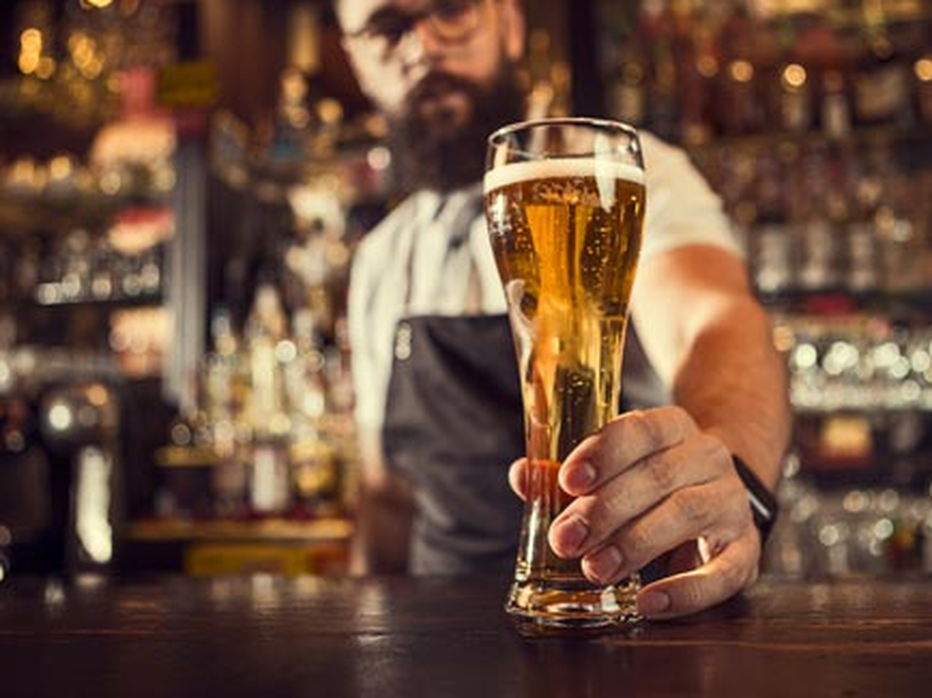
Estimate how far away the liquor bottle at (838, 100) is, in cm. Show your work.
Endpoints: (833, 70), (837, 138)
Actual size ≈ 18.9 cm
Size in pixels = sqrt((837 - 833)^2 + (138 - 70)^2) = 68 px
Focal length ≈ 1330 px
Distance = focal length * actual size / size in pixels = 1330 * 18.9 / 68 = 369.7 cm
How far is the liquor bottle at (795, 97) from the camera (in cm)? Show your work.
Endpoints: (795, 63), (795, 132)
Actual size ≈ 19.5 cm
Size in pixels = 132 - 63 = 69 px
Distance = focal length * actual size / size in pixels = 1330 * 19.5 / 69 = 375.9 cm
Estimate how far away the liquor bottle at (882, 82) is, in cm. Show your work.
Endpoints: (886, 48), (886, 124)
Actual size ≈ 21.4 cm
Size in pixels = 124 - 48 = 76 px
Distance = focal length * actual size / size in pixels = 1330 * 21.4 / 76 = 374.5 cm
